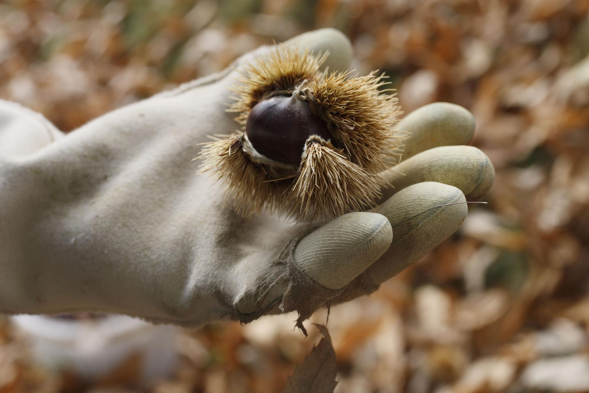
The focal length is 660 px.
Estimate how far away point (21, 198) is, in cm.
23.3
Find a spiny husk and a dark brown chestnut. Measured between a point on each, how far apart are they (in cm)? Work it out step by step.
Spiny husk: at (319, 160), depth ≈ 20.0 cm
Dark brown chestnut: at (283, 128), depth ≈ 20.8 cm
Offset in the image plane ≈ 1.5 cm
Depth offset = 20.8 - 20.0 = 0.8 cm
Distance = √(offset in the image plane² + depth offset²) = √(1.5² + 0.8²) = 1.7 cm
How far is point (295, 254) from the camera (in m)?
0.195
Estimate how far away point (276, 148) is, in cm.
21.1
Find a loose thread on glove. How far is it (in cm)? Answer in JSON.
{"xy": [431, 208], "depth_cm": 19.6}
